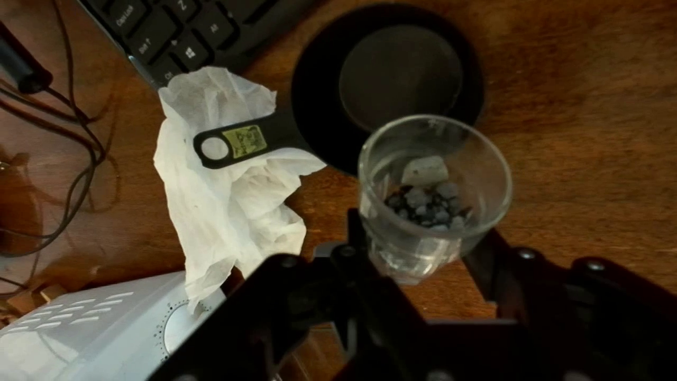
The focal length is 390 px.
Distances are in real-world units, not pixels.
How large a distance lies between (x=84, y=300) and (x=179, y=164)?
0.186 m

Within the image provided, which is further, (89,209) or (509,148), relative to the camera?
(89,209)

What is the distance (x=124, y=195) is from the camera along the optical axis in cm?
31.8

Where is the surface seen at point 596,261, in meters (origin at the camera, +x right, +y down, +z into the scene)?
(0.078, 0.021, 0.119)

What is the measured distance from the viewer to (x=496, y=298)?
0.135 meters

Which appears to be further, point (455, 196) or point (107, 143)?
point (107, 143)

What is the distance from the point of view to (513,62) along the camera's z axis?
181 millimetres

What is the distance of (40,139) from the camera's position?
0.320m

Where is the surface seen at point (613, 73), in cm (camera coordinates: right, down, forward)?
(11.9, -5.2, 17.0)

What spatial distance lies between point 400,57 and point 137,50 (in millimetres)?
153

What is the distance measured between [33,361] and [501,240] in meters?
0.288

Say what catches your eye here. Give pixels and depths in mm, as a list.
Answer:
- white toaster oven (95,328): 252 mm
- larger pale chunk (424,170): 155 mm
- black keyboard (195,32): 213 mm
- yellowish label (246,139): 207 mm
- wooden counter (582,133): 184 mm

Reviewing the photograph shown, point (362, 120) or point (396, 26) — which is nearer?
point (396, 26)

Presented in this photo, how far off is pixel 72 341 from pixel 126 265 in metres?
0.118

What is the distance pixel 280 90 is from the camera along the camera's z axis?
228 mm

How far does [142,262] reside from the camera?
34.9 centimetres

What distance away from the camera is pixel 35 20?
0.885ft

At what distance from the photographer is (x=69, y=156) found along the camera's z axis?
0.317m
